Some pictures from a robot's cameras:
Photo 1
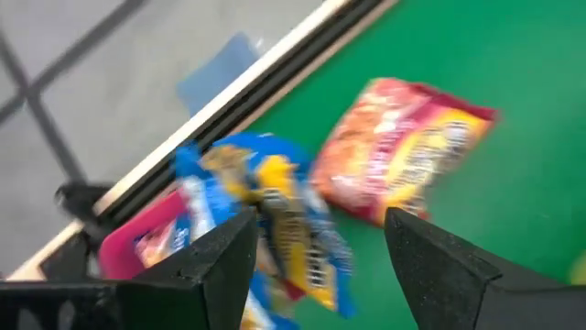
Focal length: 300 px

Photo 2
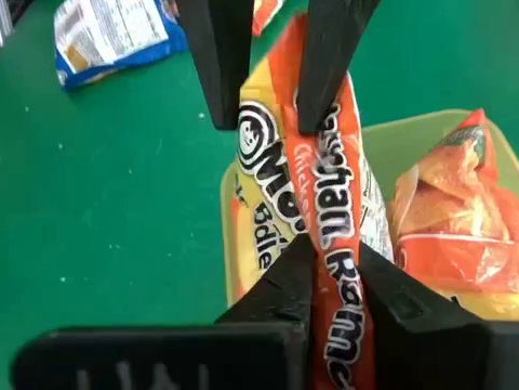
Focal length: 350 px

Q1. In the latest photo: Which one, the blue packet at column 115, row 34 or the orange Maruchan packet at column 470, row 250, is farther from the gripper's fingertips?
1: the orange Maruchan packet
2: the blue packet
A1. 2

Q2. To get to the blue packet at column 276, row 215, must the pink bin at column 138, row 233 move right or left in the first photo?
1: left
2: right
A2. 2

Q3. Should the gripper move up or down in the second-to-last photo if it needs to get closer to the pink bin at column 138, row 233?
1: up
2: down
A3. 2

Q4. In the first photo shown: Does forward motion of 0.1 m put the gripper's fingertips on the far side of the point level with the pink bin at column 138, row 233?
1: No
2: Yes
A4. 1

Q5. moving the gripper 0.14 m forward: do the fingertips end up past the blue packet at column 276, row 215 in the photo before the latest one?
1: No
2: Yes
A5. 2

